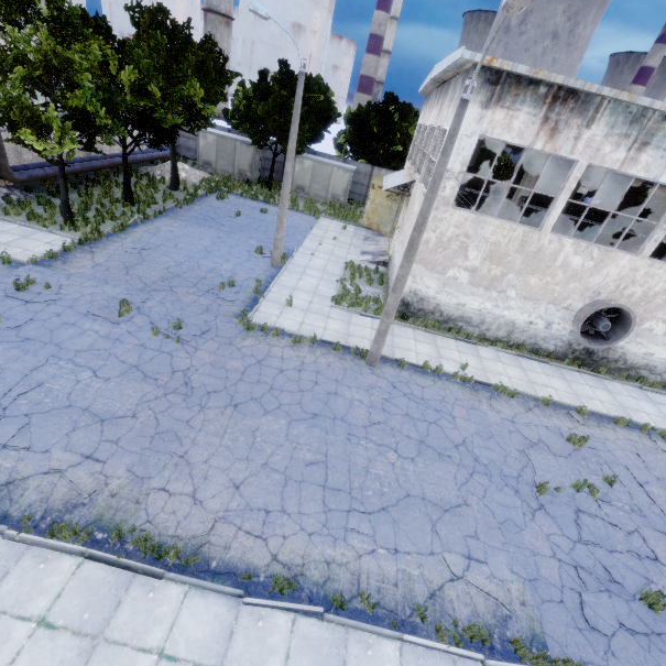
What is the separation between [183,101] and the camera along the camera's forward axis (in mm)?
19222

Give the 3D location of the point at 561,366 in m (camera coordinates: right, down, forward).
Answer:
(10.72, 1.56, 16.56)

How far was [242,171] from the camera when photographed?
33.0 m

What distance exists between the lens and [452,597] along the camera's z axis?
721 centimetres

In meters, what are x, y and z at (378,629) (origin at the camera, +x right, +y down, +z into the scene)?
(0.82, 5.41, 6.34)

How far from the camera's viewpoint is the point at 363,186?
118 ft

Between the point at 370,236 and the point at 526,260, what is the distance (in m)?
14.6

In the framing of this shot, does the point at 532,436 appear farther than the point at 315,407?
Yes

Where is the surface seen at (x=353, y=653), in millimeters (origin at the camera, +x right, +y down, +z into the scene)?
(365, 5622, 6084)

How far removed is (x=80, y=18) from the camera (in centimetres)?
1754

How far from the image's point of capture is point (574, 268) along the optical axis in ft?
49.0

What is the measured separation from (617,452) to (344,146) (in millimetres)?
39524

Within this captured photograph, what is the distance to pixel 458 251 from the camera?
1521cm

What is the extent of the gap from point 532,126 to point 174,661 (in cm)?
1734

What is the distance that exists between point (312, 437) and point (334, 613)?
4.12 metres

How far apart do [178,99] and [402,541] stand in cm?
2390

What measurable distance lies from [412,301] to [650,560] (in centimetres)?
1148

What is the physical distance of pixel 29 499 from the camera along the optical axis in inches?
274

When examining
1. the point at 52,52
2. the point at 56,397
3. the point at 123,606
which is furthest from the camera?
the point at 52,52

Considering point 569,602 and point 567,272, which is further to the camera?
point 567,272

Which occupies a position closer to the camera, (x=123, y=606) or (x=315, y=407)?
(x=123, y=606)

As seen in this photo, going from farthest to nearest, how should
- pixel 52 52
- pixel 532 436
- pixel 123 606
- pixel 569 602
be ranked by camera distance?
1. pixel 52 52
2. pixel 532 436
3. pixel 569 602
4. pixel 123 606

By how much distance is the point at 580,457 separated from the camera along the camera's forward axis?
11.6 meters
